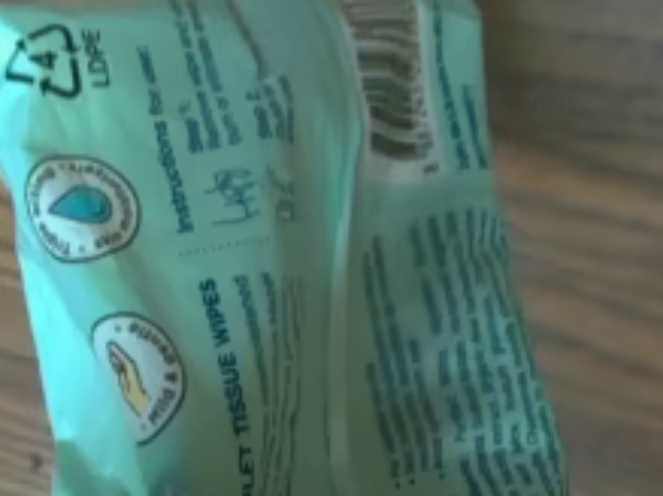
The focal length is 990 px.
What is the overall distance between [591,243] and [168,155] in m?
0.12

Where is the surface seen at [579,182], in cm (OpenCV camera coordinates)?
(4.6, -1.2, 19.0)

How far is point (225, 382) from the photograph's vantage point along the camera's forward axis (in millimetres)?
94

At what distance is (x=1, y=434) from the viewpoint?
22.2 cm

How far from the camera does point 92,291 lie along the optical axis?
3.58 inches

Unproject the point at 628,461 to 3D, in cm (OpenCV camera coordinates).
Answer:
(5.8, 4.2, 20.3)

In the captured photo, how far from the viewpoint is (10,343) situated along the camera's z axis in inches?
8.49

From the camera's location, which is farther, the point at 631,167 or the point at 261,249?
the point at 631,167

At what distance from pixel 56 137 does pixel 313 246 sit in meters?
0.03

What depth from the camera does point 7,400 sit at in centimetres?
21.9

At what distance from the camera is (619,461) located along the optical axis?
203mm

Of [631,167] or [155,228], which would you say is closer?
[155,228]

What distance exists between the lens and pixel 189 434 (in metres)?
0.09

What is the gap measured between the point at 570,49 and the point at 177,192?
11.1 centimetres

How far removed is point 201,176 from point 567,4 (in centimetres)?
10.9

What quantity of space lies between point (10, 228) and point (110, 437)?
0.13m

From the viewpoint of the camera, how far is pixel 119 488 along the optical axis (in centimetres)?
9.2

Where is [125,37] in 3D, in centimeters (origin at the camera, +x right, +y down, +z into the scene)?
(-2.1, -2.1, 9.6)

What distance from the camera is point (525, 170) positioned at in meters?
0.19
